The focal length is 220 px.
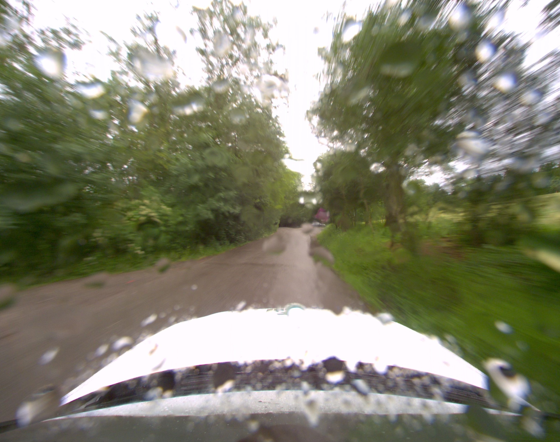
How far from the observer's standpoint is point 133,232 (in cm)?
976

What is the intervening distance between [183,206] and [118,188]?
2.87 metres

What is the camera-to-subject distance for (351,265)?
8461mm

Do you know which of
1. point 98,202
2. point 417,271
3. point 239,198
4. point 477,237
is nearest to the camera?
point 417,271

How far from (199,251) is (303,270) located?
7.00m

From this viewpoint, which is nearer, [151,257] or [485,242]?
[485,242]

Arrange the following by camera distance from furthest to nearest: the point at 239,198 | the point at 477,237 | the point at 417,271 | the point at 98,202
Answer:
the point at 239,198 → the point at 98,202 → the point at 477,237 → the point at 417,271

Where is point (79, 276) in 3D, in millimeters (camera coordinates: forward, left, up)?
(9154, 8281, -2263)

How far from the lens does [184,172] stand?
11.0 metres

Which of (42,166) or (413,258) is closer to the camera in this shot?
(413,258)

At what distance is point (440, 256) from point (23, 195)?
553 inches

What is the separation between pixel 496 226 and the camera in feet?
20.5

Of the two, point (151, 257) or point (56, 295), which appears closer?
point (56, 295)

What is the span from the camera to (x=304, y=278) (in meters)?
6.60

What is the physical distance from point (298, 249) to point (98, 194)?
10.9 meters

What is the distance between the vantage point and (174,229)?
1074cm

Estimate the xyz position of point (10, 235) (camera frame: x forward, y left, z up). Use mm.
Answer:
(8058, 9760, -521)

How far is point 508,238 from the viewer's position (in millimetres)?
5558

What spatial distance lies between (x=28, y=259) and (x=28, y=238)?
9.78ft

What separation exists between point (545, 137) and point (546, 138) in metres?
0.46

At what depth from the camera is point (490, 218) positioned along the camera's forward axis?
6.00 meters

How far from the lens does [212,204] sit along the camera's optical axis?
1205 cm

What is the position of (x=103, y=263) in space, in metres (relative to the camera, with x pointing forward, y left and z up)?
(9.63, 7.68, -1.82)
